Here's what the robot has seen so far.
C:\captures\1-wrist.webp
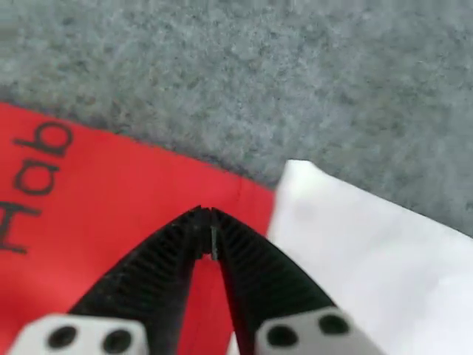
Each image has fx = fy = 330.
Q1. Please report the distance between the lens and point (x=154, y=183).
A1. About 13.8 cm.

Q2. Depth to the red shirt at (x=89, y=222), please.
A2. About 13.3 cm.

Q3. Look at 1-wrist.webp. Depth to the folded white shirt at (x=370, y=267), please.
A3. About 16.5 cm.

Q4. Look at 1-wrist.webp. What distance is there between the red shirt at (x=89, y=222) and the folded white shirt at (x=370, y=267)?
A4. About 13.0 cm.

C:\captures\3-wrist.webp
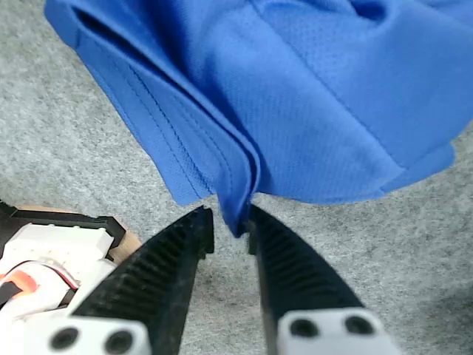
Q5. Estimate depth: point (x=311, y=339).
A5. About 7.4 cm.

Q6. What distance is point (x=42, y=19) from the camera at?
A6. About 13.9 cm.

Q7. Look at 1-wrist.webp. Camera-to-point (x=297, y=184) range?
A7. About 15.4 cm.

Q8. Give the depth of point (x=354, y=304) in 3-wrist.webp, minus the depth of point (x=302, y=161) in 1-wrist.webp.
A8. -7.2 cm.

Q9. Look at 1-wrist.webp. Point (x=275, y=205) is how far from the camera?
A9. About 15.5 cm.

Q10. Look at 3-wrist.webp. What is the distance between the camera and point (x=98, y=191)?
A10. About 18.6 cm.

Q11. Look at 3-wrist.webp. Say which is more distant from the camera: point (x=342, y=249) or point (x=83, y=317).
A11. Point (x=342, y=249).

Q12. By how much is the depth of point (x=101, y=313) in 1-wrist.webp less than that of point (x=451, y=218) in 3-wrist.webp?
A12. 8.5 cm.

